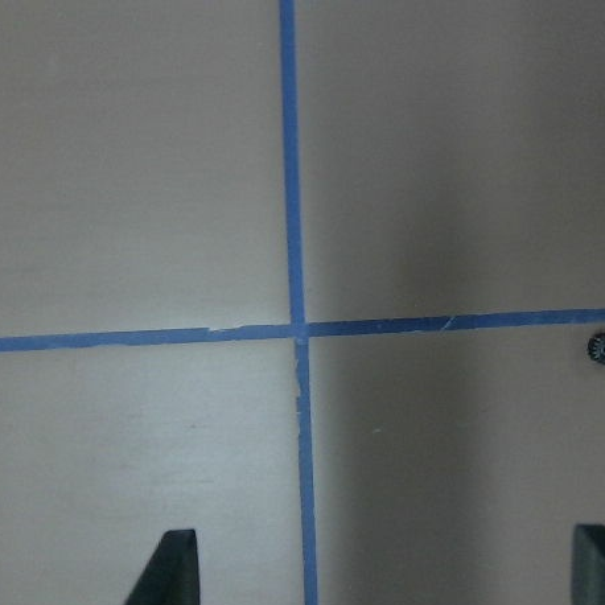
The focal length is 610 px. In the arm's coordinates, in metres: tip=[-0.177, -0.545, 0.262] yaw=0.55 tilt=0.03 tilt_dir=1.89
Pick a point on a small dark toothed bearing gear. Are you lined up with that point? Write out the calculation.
Small dark toothed bearing gear: at (604, 346)
Spot straight below the gripper: (351, 369)
Offset right in the picture ≈ 0.176 m
Offset up in the picture ≈ 0.013 m
Picture right, in the arm's axes = (cos(yaw), sin(yaw)) = (cos(0.55), sin(0.55)) = (0.853, 0.523)
Picture up, in the arm's axes = (-sin(yaw), cos(yaw)) = (-0.523, 0.853)
Move = offset right × picture right + offset up × picture up = 0.176 × (0.853, 0.523) + 0.013 × (-0.523, 0.853) = (0.143, 0.103) m
Target = tip + move = (-0.177, -0.545) + (0.143, 0.103) = (-0.034, -0.442) m
Distance to move = √(0.143² + 0.103²) = 0.176 m
Lined up (within 0.02 m)? 0.176 ≥ 0.02, so no
